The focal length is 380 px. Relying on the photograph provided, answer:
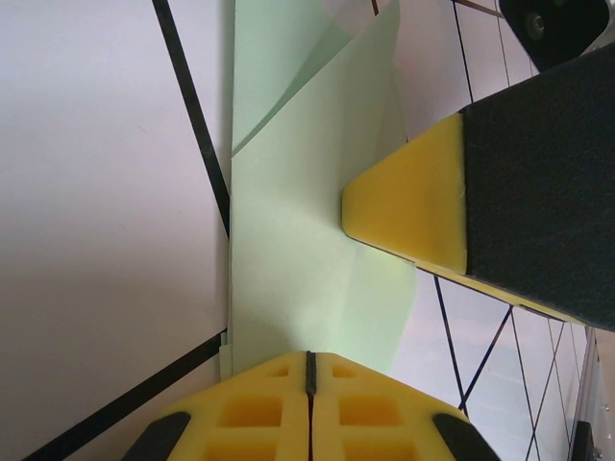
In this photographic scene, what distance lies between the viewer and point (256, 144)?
3.92 inches

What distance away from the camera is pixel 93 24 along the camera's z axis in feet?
0.23

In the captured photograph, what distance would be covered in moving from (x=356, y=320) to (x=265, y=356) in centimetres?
4.0

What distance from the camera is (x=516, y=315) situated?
0.878ft

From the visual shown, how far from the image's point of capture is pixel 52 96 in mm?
66

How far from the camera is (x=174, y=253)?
81 millimetres

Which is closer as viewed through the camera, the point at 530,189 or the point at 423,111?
the point at 530,189

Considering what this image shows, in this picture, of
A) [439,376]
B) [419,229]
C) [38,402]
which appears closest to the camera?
[38,402]

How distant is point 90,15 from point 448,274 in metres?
0.09

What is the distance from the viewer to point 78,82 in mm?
69

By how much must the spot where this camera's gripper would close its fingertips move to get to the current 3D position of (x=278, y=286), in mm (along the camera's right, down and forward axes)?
(-9, -20, 8)

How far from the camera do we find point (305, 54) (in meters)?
0.12

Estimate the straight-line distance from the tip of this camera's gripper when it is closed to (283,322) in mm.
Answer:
15

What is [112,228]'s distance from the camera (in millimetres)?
72

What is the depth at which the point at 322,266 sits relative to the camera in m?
0.12

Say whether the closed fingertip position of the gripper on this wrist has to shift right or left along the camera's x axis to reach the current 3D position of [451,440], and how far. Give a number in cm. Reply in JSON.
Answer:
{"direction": "right", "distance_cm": 2.1}

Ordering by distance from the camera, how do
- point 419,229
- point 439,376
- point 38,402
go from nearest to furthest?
1. point 38,402
2. point 419,229
3. point 439,376

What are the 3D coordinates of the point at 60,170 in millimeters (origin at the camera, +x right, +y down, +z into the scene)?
(-43, -11, 66)

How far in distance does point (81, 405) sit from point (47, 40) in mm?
64

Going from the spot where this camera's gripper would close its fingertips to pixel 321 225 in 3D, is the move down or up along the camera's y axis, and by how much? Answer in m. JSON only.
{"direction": "up", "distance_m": 0.037}

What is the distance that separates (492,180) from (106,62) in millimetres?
82

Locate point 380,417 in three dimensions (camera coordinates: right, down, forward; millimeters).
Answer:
(14, 36, 73)

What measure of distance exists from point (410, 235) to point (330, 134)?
5.0cm

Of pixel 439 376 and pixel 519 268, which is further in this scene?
pixel 439 376

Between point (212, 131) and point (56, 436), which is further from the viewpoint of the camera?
point (212, 131)

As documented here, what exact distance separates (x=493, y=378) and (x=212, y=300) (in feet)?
0.66

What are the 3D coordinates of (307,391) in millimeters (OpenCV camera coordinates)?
(0, 30, 72)
